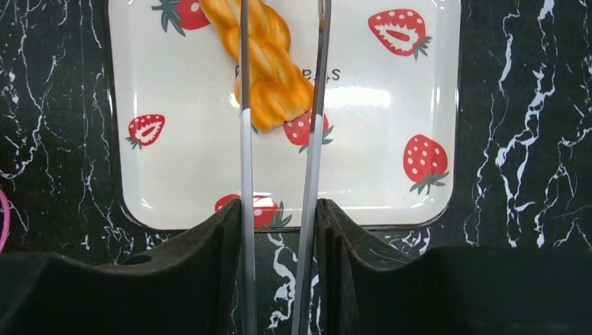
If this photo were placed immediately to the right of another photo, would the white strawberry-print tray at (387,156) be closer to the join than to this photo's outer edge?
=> No
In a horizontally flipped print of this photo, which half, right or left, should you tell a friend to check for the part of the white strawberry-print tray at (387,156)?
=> Left
